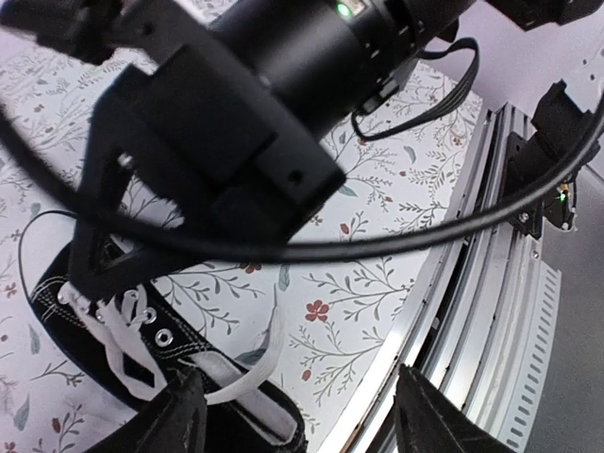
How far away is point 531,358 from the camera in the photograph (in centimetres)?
23.4

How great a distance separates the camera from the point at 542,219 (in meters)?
0.33

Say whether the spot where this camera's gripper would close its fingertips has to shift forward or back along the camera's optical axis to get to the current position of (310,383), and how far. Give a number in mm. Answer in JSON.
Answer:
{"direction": "forward", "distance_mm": 112}

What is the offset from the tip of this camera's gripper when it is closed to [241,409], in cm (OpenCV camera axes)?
(-3.2, 5.1, 6.2)

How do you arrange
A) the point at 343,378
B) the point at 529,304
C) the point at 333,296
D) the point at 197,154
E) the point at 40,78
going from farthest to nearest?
1. the point at 40,78
2. the point at 529,304
3. the point at 333,296
4. the point at 343,378
5. the point at 197,154

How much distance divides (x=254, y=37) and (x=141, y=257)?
8.0 centimetres

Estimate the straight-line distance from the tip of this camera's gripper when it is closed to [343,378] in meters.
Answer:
0.14

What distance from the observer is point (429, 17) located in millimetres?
89

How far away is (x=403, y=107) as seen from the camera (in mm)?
400

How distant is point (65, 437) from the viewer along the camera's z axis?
149 mm

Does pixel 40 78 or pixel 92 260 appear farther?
pixel 40 78

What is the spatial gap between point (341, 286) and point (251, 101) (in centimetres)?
20.8

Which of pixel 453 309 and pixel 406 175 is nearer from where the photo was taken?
pixel 453 309

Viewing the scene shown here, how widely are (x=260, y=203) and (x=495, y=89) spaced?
61.8cm

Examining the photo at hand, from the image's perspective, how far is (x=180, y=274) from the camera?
23.3 cm

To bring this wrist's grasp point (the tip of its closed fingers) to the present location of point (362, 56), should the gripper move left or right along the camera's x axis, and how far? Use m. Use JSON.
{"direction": "right", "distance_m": 0.019}

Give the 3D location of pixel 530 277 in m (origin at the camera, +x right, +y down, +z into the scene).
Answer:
(0.250, 0.060, 0.283)

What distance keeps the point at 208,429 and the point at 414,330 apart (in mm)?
172

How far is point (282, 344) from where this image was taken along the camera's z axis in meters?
0.22

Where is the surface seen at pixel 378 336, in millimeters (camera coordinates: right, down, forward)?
(61, 88, 232)

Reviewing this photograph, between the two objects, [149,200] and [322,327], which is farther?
[149,200]

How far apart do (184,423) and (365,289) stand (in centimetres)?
19.6

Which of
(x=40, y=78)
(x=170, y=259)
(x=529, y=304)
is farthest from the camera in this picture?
(x=40, y=78)

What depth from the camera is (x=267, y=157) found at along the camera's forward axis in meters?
0.07

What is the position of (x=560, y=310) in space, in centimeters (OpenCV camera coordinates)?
(28.9, 9.7, 26.7)

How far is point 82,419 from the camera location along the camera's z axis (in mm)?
160

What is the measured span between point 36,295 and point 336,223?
0.25m
